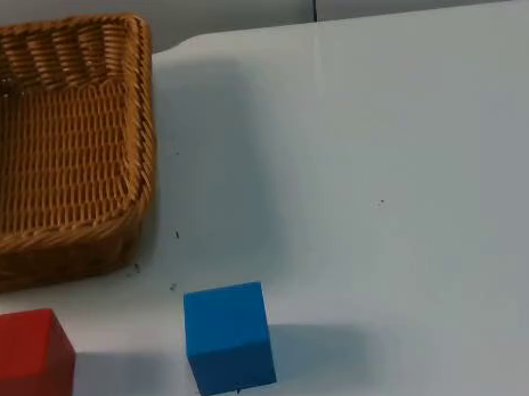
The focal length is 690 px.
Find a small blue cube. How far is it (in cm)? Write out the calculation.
Location: (229, 336)
Edge pixels: (219, 287), (236, 391)
Size in the image = sqrt((236 - 219)^2 + (391 - 287)^2) = 105 px
True size ≈ 6.9 cm
Depth = focal length * true size / size in the image = 690 * 6.9 / 105 = 45.3 cm
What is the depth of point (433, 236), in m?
0.538
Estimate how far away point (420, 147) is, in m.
0.608
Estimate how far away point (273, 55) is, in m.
0.711
